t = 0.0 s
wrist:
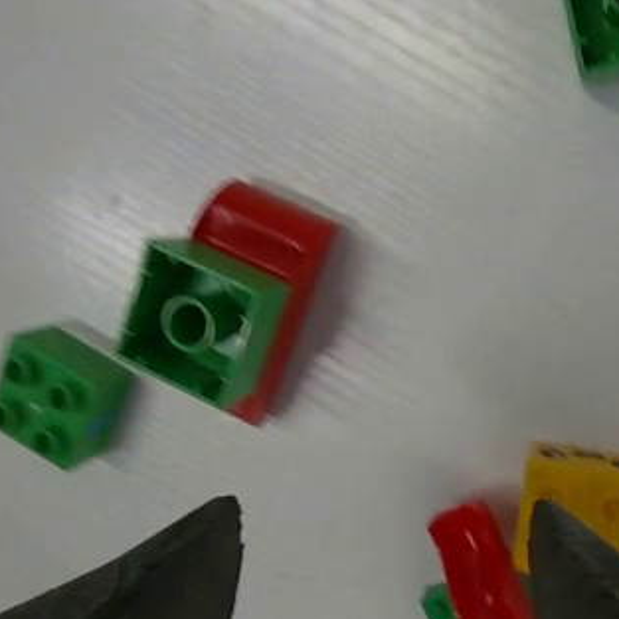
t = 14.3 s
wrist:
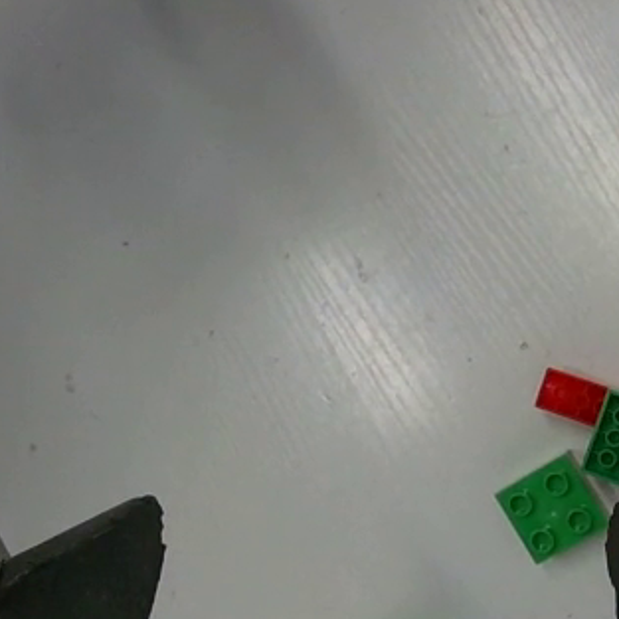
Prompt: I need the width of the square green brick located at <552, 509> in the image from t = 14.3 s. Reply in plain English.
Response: The square green brick located at <552, 509> in the image from t = 14.3 s: about 0.032 m.

